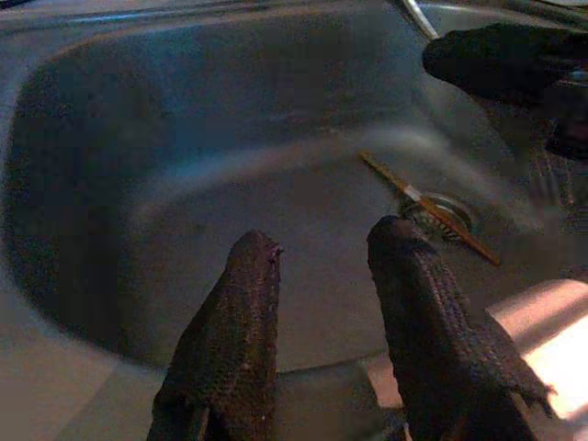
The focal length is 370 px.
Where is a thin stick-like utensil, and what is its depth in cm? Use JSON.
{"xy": [405, 187], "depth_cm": 46.5}
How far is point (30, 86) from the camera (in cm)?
25.6
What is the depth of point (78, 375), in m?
0.100
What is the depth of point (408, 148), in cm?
50.0
